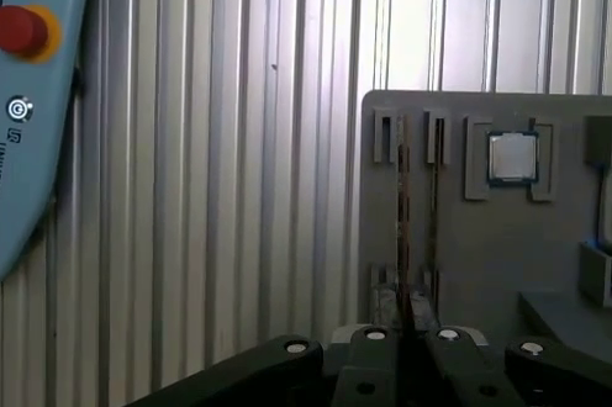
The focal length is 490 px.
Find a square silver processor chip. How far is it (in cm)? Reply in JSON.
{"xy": [511, 149], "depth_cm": 33.4}
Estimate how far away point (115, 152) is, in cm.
35.1
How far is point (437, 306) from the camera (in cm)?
34.1
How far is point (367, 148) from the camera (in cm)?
34.6
